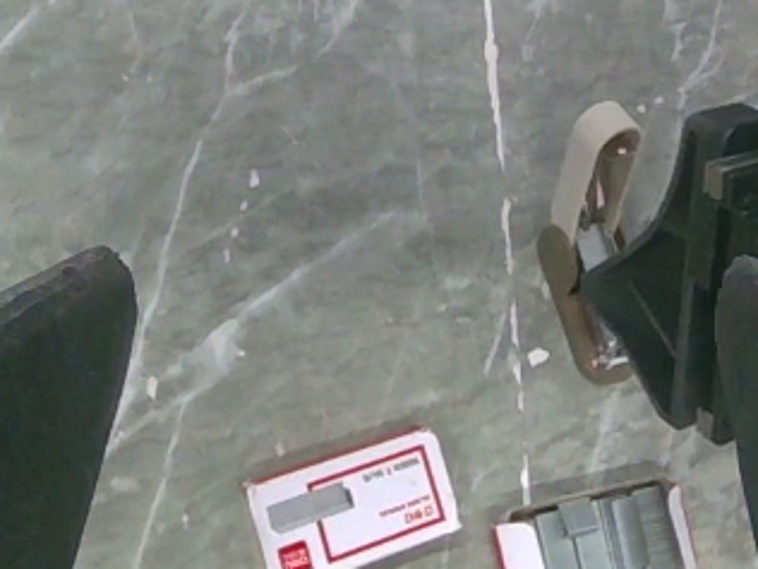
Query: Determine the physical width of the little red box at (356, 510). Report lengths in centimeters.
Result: 3.9
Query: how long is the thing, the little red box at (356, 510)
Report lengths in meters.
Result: 0.067
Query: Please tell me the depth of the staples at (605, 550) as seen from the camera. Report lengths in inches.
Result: 15.1
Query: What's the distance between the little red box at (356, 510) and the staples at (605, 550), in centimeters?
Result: 10.0
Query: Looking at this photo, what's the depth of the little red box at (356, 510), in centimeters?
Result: 34.9
